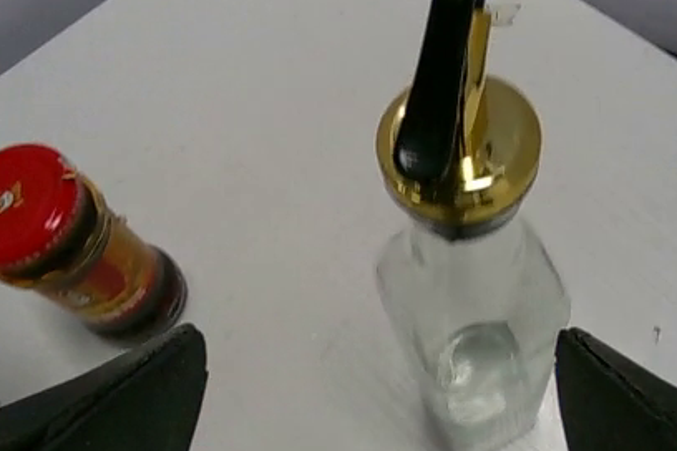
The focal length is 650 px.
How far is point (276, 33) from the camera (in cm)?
50.9
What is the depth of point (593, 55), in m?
0.464
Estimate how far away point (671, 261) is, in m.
0.395
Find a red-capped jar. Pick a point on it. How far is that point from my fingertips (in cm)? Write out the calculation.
Where the fingertips would meet: pixel (379, 342), depth ≈ 14.9 cm
Red-capped jar: pixel (29, 218), depth ≈ 29.7 cm
Forward = object depth - fingertip depth = 29.7 - 14.9 = 14.8 cm
Right of the fingertips ≈ -16.8 cm
Down from the fingertips ≈ -4.1 cm
Distance = √(forward² + right² + down²) = √(14.8² + (-16.8)² + (-4.1)²) = 22.8 cm
